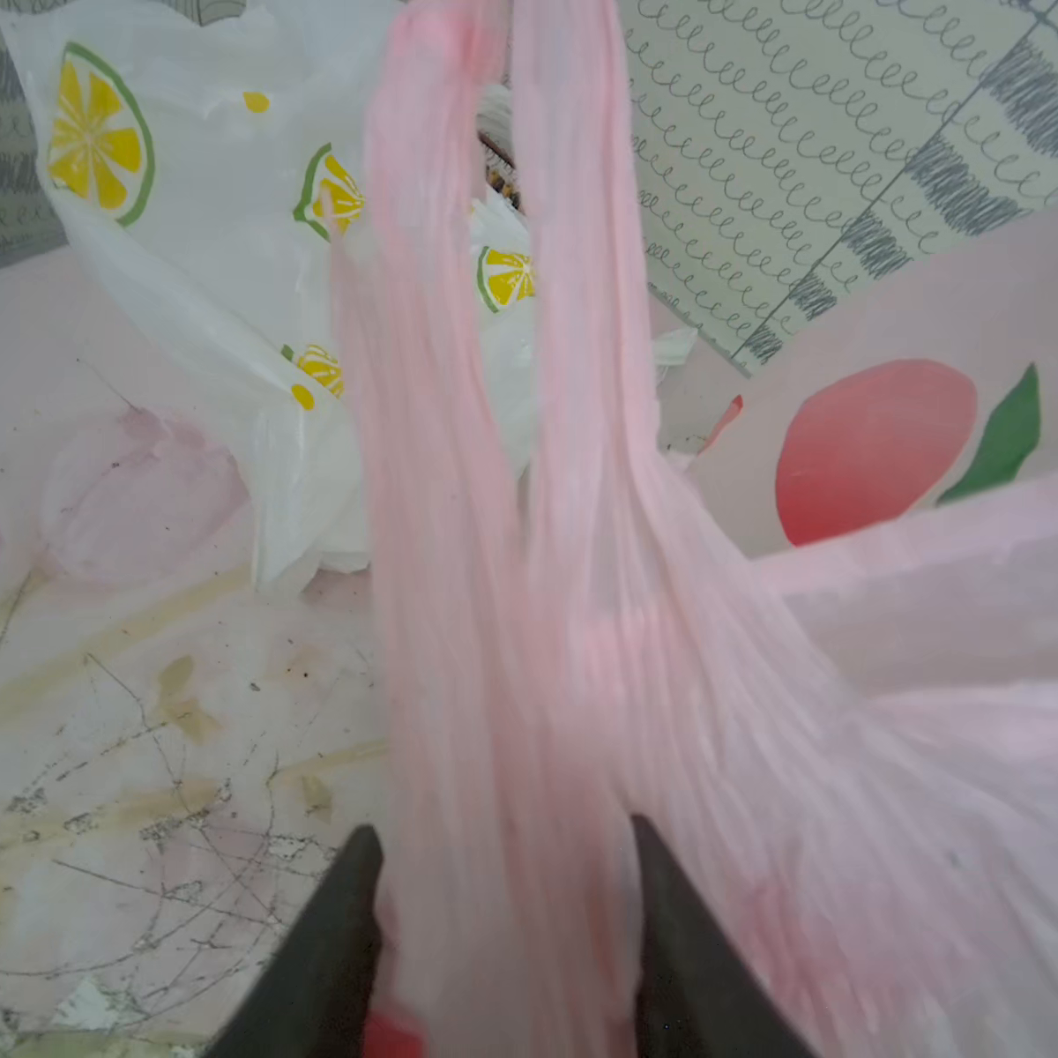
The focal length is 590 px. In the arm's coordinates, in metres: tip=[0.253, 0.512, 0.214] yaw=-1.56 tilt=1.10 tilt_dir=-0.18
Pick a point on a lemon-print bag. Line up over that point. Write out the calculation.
Lemon-print bag: at (197, 126)
Spot straight below the gripper: (328, 913)
Gap right in the picture ~ -0.131 m
Gap up in the picture ~ 0.301 m
Picture right, in the arm's axes = (cos(yaw), sin(yaw)) = (cos(-1.56), sin(-1.56)) = (0.011, -1.000)
Picture up, in the arm's axes = (-sin(yaw), cos(yaw)) = (1.000, 0.011)
Move = gap right * picture right + gap up * picture up = -0.131 * (0.011, -1.000) + 0.301 * (1.000, 0.011) = (0.300, 0.134) m
Goal = tip + move = (0.253, 0.512) + (0.300, 0.134) = (0.553, 0.646) m
Length of the move = sqrt(0.300**2 + 0.134**2) = 0.329 m
Already lined up (within 0.02 m)? 0.329 >= 0.02, so no
